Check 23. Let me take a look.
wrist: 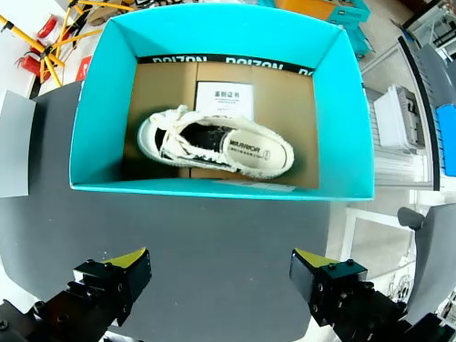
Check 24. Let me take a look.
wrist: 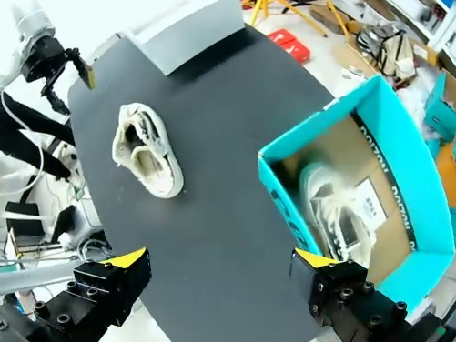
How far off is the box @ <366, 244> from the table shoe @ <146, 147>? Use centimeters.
45.4
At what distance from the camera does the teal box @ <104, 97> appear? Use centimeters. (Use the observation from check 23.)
25.0
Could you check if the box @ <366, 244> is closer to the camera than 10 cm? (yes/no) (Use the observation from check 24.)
No.
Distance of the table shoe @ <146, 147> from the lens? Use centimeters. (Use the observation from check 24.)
36.1
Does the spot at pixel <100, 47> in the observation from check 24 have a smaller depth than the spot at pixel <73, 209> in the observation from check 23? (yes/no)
No.
